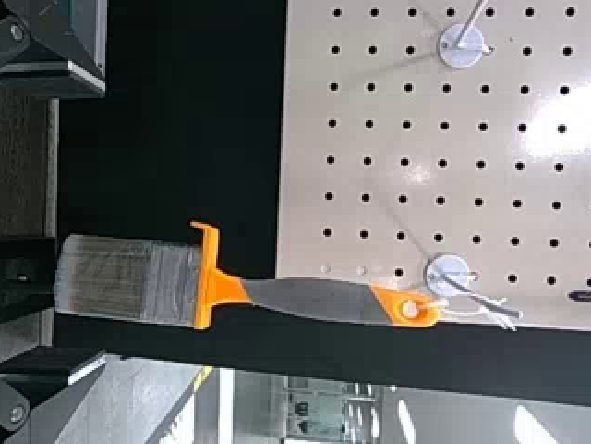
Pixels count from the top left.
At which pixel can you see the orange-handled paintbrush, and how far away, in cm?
[233, 291], 26 cm

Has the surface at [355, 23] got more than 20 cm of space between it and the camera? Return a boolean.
true

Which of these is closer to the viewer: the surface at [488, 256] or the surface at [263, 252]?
the surface at [488, 256]

